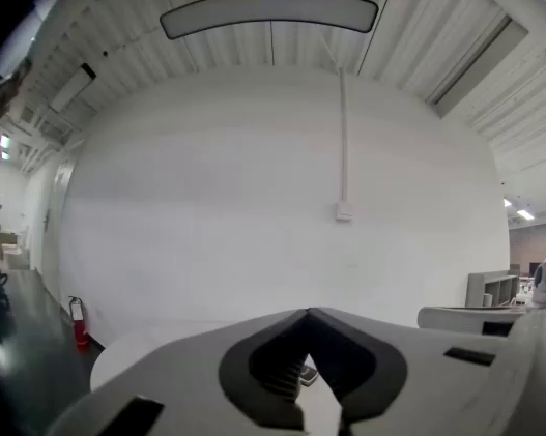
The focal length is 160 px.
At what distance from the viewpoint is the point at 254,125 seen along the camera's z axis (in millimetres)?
884

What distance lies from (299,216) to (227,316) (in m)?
0.608

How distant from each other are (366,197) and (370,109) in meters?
0.678

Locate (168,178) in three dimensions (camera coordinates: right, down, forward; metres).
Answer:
(-0.632, -0.244, 0.875)

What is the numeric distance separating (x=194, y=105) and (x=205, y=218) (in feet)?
2.874

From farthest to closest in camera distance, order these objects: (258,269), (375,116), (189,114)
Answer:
(189,114) → (375,116) → (258,269)

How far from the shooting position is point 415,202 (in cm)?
68.9

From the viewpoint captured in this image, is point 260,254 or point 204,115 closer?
point 260,254

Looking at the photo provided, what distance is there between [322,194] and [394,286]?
2.043ft

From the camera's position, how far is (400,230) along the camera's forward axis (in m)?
0.672

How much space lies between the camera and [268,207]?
77.2 centimetres

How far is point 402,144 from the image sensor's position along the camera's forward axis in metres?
0.767

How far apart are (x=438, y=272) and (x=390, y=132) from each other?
95.5cm

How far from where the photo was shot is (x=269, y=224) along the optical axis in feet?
2.476

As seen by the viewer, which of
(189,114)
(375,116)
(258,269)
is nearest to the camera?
(258,269)

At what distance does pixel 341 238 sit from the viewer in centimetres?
70.3

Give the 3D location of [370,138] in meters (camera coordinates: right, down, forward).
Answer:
(0.570, -0.505, 0.794)

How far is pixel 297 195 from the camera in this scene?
2.524 ft

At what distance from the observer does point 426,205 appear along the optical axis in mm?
677

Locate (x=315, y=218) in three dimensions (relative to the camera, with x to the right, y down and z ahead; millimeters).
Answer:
(205, -2, 737)

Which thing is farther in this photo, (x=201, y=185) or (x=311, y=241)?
(x=201, y=185)

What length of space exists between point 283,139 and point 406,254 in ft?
3.076
